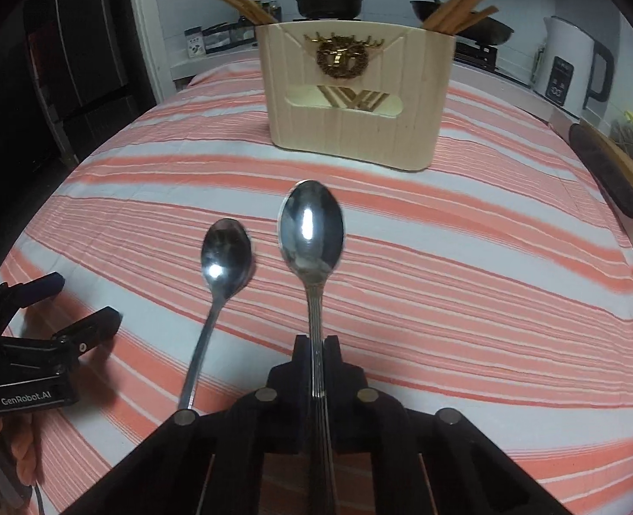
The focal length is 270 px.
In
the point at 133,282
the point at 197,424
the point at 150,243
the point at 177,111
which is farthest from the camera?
the point at 177,111

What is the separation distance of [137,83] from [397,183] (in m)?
0.88

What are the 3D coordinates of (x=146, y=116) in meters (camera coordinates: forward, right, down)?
(0.408, -0.346, -0.297)

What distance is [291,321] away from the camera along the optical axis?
0.14 metres

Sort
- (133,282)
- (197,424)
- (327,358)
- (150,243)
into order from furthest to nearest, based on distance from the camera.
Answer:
(150,243) > (133,282) > (327,358) > (197,424)

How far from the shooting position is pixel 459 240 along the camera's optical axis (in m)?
0.16

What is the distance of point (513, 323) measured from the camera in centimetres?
12.5

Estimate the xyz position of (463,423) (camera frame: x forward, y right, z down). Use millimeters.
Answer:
(59, 44, 49)

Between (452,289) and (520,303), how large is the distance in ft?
0.17

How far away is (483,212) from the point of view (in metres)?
0.18

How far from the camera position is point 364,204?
0.19m

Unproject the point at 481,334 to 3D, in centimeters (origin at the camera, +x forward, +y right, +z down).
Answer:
(12.3, 9.2, 4.2)

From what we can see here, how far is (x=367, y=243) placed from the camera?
165 millimetres

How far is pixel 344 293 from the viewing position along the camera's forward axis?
0.14 metres

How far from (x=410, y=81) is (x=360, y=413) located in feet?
0.66

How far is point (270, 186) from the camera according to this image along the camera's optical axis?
0.21 metres

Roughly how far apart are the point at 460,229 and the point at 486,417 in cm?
12.7

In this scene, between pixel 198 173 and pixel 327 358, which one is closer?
pixel 327 358

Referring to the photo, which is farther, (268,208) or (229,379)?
(268,208)

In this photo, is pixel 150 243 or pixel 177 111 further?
pixel 177 111

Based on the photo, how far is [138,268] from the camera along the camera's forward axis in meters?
0.16

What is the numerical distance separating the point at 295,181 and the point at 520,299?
7.37 inches

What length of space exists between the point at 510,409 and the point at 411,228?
5.14 inches
